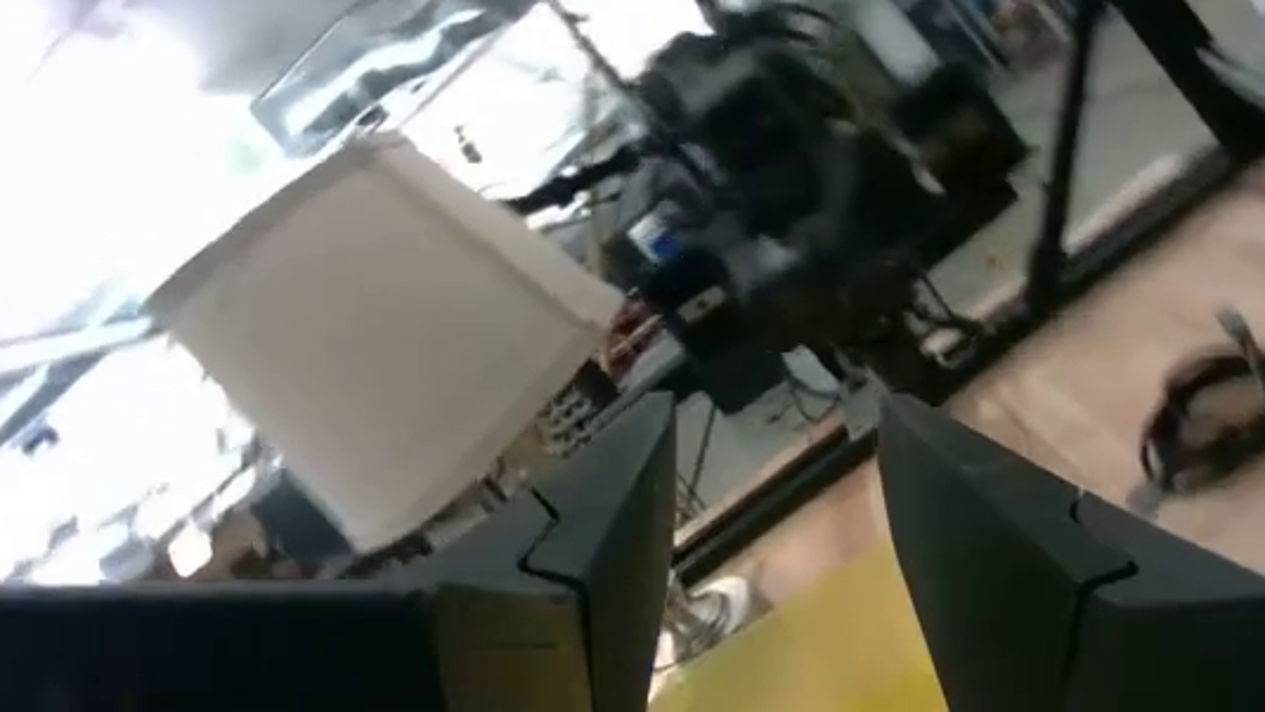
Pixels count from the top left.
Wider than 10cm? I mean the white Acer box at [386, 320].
Yes.
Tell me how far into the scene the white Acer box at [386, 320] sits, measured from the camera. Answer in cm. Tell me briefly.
Roughly 50.3cm from the viewpoint.
